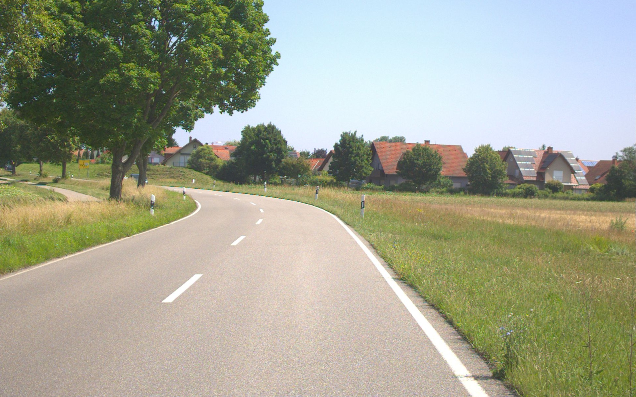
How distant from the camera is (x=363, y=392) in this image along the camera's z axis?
810 centimetres

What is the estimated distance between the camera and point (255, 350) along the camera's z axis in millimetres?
9993

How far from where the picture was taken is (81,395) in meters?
7.93

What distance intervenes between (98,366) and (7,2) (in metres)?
18.7

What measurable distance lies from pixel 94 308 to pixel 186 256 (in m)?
8.28

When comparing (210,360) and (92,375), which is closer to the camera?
(92,375)

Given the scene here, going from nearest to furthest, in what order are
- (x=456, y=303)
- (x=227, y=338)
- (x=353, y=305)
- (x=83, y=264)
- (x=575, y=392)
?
1. (x=575, y=392)
2. (x=227, y=338)
3. (x=456, y=303)
4. (x=353, y=305)
5. (x=83, y=264)

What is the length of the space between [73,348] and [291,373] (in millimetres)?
2384

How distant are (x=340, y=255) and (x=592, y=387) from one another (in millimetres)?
14901

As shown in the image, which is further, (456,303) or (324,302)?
(324,302)

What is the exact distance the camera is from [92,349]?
1005 cm

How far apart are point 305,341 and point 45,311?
3.73 meters

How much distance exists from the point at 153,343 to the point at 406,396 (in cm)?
324

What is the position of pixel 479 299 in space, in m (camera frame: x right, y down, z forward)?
(1.84, 1.17, 12.73)

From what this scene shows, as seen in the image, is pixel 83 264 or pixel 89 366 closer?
pixel 89 366

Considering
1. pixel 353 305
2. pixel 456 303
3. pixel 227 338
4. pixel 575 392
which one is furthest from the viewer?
pixel 353 305

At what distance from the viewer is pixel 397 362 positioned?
9359mm

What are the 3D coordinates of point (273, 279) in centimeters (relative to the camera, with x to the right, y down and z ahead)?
(-64, 125, 1694)

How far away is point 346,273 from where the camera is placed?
18.1 meters

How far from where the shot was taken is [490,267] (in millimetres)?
18322

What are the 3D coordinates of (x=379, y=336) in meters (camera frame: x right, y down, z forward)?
(0.61, 1.35, 10.88)

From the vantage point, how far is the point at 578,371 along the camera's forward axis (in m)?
7.62

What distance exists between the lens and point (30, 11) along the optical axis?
27.3 metres
